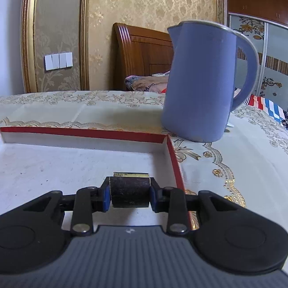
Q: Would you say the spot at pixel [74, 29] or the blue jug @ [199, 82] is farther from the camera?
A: the spot at pixel [74, 29]
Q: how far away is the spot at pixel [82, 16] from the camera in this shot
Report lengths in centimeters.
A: 72.7 cm
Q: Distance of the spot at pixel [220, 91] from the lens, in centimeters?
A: 27.5 cm
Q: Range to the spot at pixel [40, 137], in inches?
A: 9.6 in
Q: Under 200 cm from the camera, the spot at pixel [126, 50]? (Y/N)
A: Y
